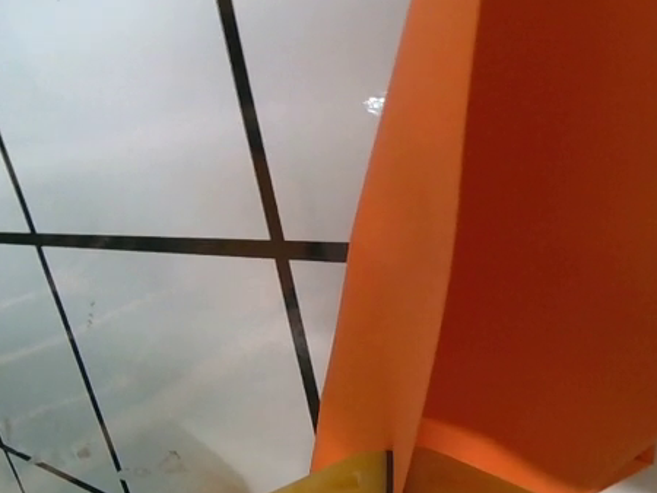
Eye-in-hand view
i need the depth for the point at 15,177 Answer: Somewhere near 6.9 inches.
So is the point at 514,133 further from the camera than 1 inch, would you say? Answer: Yes
How far back from the lens is the point at 168,330? Answer: Close to 6.0 inches.
Tell me: the point at 121,476 or the point at 628,349, which is nearer the camera? Answer: Closer: the point at 628,349
How far from the camera would you say the point at 399,121 is? Answer: 3.2 inches, roughly.
how far away is the point at 267,292 from the camera in this shot Answer: Somewhere near 4.9 inches.
Distance between the point at 15,177 and the point at 514,133 please Answer: About 6.0 inches, straight-line.
